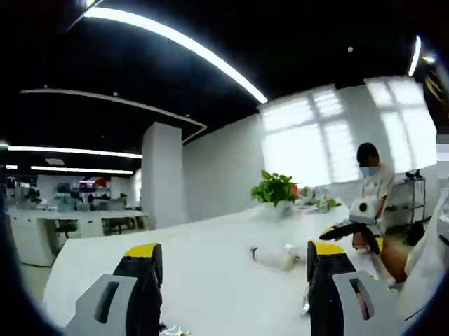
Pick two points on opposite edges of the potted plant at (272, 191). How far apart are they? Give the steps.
Actual span ~ 30.5 cm
Opposite edges: (259, 182), (291, 204)
Span in pixels = sqrt((291 - 259)**2 + (204 - 182)**2) = 39 px
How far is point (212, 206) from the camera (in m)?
3.263
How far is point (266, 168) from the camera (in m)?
2.721
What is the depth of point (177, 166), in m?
3.163
